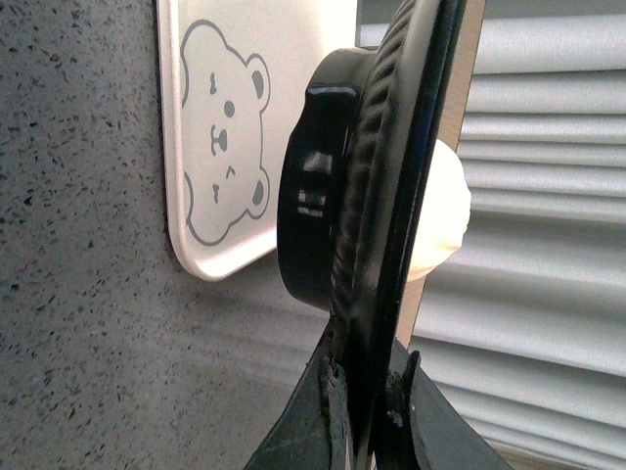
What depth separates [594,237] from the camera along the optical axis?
43.3 centimetres

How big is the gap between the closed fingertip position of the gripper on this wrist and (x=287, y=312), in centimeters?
24.1

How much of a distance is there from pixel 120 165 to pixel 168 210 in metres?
0.029

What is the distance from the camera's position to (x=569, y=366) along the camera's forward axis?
19.01 inches

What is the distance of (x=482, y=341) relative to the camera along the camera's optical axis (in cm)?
49.1

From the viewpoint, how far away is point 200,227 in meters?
0.197

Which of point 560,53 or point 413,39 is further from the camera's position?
point 560,53

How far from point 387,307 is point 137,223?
126mm

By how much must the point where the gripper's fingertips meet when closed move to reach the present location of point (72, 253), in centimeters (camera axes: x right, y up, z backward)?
(-9.0, 1.8, -3.2)

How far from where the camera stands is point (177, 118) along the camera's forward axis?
6.34 inches

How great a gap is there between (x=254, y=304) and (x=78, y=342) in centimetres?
14.3

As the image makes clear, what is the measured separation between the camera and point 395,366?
77 millimetres

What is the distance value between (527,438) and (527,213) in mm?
303

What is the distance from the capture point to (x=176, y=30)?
152 millimetres

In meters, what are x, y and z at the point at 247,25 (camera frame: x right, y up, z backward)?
(-0.037, 0.121, -0.219)

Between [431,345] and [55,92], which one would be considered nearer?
[55,92]

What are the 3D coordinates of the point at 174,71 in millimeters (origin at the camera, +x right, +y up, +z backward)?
(-56, 68, -156)

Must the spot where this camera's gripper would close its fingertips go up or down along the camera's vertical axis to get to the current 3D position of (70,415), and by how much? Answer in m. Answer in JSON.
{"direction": "down", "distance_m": 0.040}

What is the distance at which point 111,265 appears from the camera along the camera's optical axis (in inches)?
5.86

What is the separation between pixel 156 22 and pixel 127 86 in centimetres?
3.3

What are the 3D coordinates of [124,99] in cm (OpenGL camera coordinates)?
(-7.1, 5.3, -14.6)

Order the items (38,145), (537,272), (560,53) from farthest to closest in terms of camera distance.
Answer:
(537,272) → (560,53) → (38,145)

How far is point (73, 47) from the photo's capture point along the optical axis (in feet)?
0.410

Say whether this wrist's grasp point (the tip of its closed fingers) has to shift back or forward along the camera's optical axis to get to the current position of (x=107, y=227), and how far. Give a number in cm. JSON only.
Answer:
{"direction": "forward", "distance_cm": 4.5}

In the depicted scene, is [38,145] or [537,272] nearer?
[38,145]

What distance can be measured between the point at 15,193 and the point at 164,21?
8.8 centimetres

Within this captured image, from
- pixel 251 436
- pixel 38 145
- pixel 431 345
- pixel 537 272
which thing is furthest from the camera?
pixel 431 345
